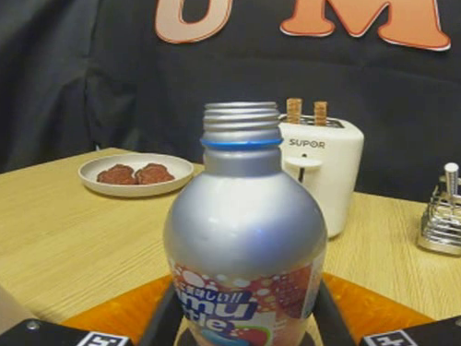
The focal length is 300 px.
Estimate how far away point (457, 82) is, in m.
0.530
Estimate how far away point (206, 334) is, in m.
0.121
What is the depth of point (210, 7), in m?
0.745
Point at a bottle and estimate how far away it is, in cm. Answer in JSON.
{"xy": [245, 237], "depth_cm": 9.8}
